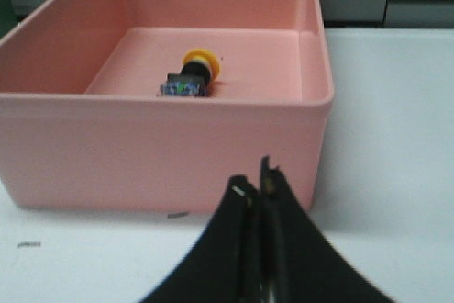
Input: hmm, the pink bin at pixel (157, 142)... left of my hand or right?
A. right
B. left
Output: B.
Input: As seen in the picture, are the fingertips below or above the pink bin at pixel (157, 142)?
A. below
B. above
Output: A.
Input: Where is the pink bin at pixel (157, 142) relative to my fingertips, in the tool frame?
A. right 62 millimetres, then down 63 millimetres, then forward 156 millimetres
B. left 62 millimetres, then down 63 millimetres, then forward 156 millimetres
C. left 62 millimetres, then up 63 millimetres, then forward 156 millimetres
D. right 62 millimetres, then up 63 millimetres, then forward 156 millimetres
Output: B.
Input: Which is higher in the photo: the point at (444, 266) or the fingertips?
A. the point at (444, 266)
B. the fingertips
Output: B.
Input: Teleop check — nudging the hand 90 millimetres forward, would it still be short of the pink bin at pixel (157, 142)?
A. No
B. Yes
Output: B.
